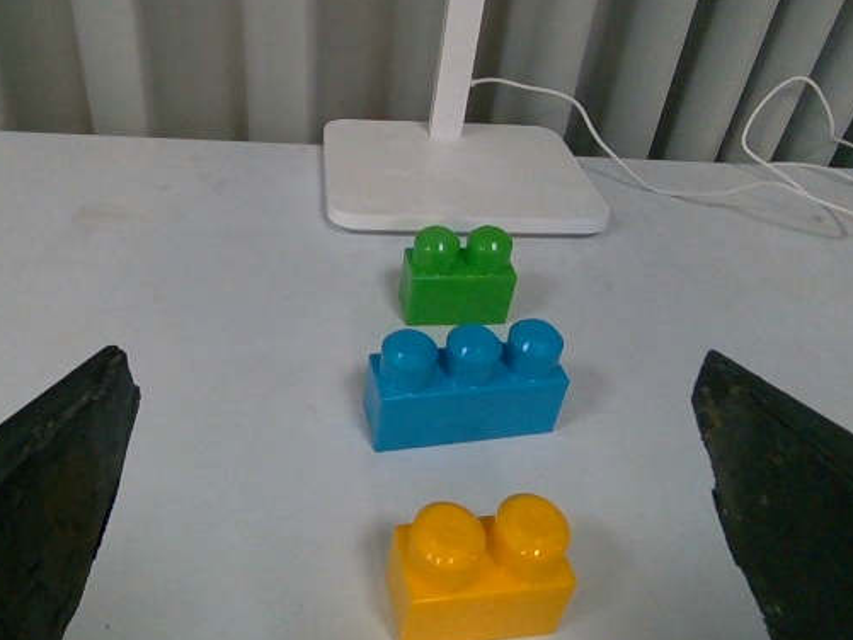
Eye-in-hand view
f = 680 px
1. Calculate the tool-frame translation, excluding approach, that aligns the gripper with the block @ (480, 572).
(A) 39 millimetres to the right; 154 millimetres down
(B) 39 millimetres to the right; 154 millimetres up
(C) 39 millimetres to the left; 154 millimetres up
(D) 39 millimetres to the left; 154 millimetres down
(A) 39 millimetres to the right; 154 millimetres down
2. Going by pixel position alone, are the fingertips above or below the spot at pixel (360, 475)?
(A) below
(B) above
(B) above
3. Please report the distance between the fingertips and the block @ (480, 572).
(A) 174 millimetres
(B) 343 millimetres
(A) 174 millimetres
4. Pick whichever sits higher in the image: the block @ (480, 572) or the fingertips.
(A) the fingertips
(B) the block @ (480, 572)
(A) the fingertips
